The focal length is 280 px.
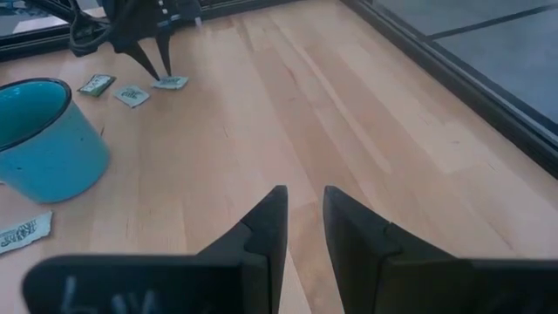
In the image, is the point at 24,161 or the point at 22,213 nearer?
the point at 24,161

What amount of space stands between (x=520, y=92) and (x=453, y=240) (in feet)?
6.050

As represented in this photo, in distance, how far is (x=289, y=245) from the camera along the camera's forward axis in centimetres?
25.7

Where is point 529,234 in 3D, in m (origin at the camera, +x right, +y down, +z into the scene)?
(0.223, 0.069, 0.249)

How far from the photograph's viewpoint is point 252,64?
0.460 metres

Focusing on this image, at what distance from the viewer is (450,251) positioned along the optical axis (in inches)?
9.61

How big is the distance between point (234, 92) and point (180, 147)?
120mm

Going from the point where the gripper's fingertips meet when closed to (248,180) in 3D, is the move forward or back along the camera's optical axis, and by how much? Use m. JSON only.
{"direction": "forward", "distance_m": 0.199}

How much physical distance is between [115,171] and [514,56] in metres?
2.351

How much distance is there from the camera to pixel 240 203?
0.290 metres

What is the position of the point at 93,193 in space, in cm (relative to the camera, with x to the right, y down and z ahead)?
(-20.5, 4.1, 31.1)

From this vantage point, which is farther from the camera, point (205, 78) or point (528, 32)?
point (528, 32)

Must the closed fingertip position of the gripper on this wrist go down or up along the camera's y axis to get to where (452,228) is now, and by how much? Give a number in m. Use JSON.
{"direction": "down", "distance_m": 0.047}

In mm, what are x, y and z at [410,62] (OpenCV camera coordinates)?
(203, -144, 432)

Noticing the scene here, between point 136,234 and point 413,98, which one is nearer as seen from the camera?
point 136,234

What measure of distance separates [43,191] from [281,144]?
0.256m

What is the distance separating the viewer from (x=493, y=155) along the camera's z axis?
1.006 ft

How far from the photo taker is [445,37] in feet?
6.553

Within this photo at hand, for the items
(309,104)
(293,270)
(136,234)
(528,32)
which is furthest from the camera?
(528,32)

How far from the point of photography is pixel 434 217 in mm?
265

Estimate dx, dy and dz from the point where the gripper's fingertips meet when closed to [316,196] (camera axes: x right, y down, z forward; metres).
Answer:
(0.029, 0.023, 0.180)

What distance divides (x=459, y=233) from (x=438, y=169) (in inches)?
2.87

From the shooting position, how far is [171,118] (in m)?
0.386

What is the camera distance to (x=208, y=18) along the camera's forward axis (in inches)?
22.87

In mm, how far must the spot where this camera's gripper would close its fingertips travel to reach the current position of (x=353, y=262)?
34

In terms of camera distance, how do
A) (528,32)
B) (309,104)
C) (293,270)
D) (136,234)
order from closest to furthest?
(293,270), (136,234), (309,104), (528,32)

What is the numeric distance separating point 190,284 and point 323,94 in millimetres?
384
